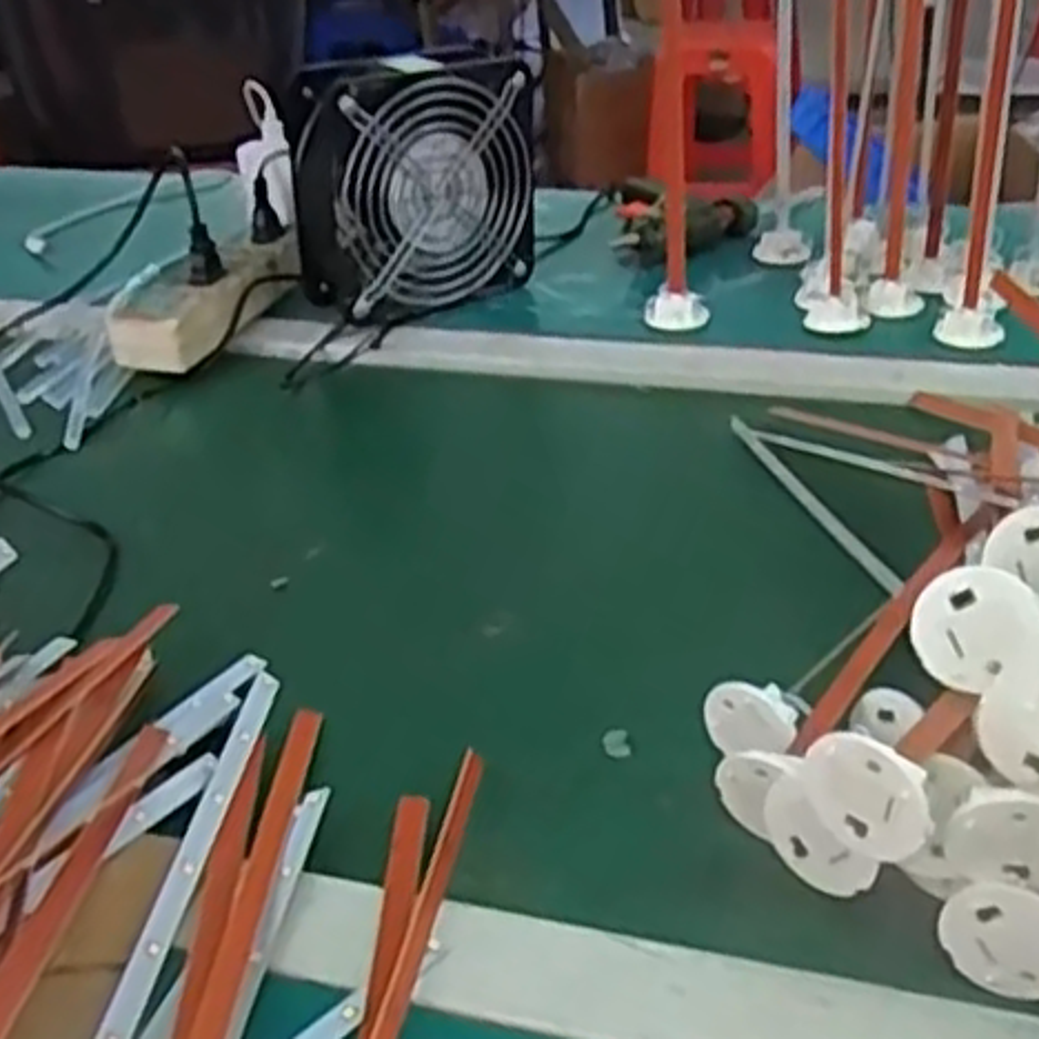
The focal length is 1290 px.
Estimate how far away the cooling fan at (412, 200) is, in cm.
82.6
